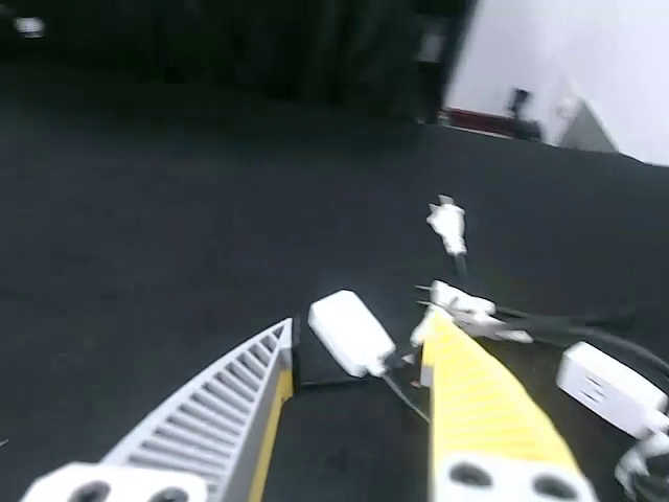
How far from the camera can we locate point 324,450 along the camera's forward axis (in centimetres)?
25.7

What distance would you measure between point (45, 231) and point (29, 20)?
0.842ft

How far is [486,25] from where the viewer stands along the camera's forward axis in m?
1.435

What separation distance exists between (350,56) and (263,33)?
85 millimetres

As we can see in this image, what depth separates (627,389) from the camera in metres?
0.269

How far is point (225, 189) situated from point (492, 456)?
32.5 cm

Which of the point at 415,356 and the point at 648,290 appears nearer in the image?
the point at 415,356

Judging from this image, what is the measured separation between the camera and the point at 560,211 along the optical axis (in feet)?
1.369

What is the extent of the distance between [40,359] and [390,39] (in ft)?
1.278

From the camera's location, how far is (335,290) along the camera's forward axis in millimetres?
328

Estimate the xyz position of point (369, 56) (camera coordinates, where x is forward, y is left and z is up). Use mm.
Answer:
(463, -44, 184)

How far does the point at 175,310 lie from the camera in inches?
11.85

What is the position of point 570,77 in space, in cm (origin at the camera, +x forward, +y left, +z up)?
(135.8, -70.0, 47.9)

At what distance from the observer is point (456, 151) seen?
1.501 feet

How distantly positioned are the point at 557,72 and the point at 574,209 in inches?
47.98

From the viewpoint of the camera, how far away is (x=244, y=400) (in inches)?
3.75

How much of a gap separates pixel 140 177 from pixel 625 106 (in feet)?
3.833

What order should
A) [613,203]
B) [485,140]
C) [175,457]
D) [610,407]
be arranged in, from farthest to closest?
[485,140] > [613,203] > [610,407] > [175,457]

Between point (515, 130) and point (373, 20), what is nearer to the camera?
point (373, 20)

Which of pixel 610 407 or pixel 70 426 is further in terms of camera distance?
pixel 610 407

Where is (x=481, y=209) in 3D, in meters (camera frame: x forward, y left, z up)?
(0.405, -0.134, 0.031)

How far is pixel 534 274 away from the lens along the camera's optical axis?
36.4 centimetres

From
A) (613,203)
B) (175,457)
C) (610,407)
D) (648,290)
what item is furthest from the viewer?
(613,203)
